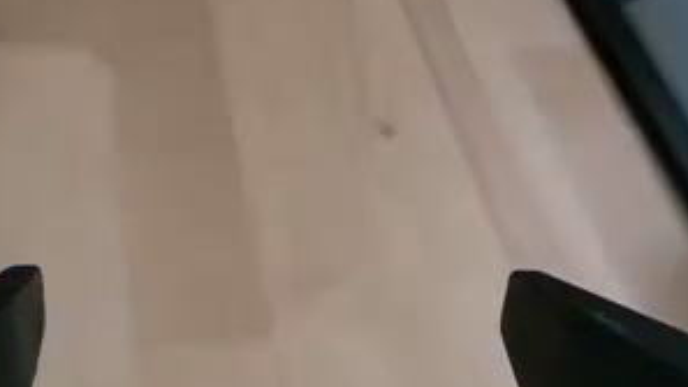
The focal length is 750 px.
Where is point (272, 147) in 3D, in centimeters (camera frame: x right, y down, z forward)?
(-3.0, -1.9, 30.8)

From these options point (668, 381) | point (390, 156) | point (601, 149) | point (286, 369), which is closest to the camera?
point (668, 381)

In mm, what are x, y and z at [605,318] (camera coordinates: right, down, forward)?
(29, 14, 94)

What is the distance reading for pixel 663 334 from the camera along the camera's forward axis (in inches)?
3.58

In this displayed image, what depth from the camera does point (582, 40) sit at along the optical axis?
0.415 metres

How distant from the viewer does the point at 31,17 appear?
1.003 feet

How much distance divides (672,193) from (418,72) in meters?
0.125

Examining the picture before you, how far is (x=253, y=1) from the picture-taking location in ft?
1.161

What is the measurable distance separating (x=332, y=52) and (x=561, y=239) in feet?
0.417

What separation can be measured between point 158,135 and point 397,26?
14.1 centimetres

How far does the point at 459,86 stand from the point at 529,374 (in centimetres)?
27.0

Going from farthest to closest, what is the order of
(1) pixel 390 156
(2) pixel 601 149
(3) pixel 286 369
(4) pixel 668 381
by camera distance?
1. (2) pixel 601 149
2. (1) pixel 390 156
3. (3) pixel 286 369
4. (4) pixel 668 381

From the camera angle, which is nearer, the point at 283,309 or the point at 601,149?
the point at 283,309

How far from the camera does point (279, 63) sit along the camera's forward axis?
1.101ft

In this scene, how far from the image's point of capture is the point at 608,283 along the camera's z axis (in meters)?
0.325

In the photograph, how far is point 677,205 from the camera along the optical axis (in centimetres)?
36.6

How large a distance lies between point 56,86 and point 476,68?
197 millimetres

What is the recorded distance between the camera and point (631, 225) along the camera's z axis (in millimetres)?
349

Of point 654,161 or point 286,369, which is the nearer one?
point 286,369

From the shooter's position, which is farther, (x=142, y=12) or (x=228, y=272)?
(x=142, y=12)

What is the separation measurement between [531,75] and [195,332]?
21.9 centimetres

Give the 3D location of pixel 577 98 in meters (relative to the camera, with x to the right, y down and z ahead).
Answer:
(0.109, -0.046, 0.386)

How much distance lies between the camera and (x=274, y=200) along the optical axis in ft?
0.962
